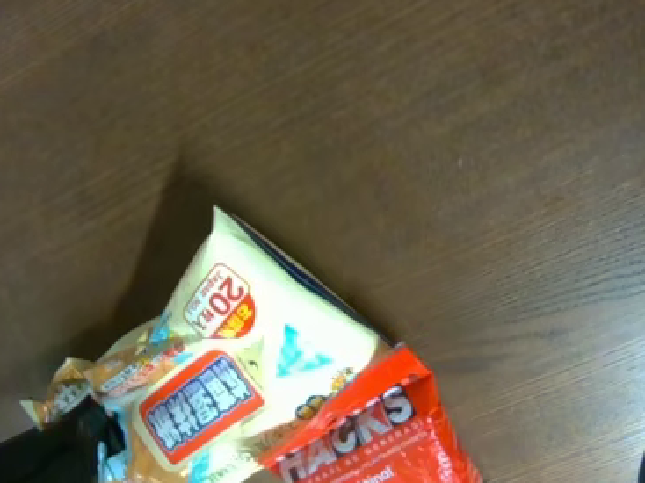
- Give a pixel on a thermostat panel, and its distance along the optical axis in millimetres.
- This photo doesn't show any thermostat panel.
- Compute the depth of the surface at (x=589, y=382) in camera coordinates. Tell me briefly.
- From where the picture was taken, the surface at (x=589, y=382) is about 320mm away.
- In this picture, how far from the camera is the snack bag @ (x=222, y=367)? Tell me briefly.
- The distance from the camera to the snack bag @ (x=222, y=367) is 319mm.
